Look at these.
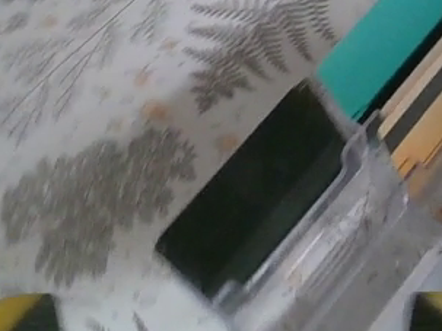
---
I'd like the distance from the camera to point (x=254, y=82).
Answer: Approximately 0.375 metres.
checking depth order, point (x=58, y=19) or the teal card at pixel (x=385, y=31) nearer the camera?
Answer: The teal card at pixel (x=385, y=31) is in front.
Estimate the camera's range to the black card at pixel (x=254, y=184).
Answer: About 0.234 metres.
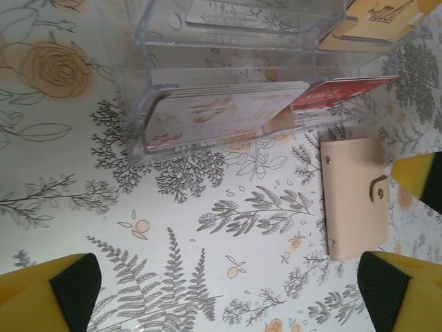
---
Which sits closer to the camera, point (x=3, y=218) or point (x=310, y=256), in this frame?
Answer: Point (x=3, y=218) is the nearer one.
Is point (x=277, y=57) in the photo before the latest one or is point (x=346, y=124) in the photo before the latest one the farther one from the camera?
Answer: I'd go with point (x=277, y=57) in the photo before the latest one.
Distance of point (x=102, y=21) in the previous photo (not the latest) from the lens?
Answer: It's about 0.416 metres away.
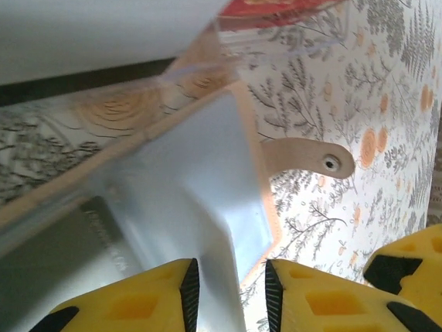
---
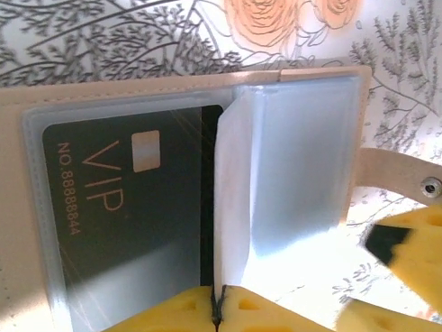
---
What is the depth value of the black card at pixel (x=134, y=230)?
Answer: It's roughly 0.107 metres from the lens.
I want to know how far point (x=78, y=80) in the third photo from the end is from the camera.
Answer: I'd estimate 0.134 metres.
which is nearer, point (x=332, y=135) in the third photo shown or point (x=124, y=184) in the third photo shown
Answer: Point (x=124, y=184) in the third photo shown is in front.
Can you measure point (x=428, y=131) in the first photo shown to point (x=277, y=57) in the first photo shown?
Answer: That's roughly 0.138 metres.
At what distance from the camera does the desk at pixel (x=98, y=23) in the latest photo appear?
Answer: About 0.089 metres.
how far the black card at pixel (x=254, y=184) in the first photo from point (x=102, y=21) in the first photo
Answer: Best guess: 0.238 metres.
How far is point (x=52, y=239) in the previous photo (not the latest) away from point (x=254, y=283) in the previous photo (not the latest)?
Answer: It's about 0.128 metres.
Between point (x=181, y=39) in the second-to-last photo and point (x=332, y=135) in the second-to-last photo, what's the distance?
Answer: Roughly 0.176 metres in a straight line.
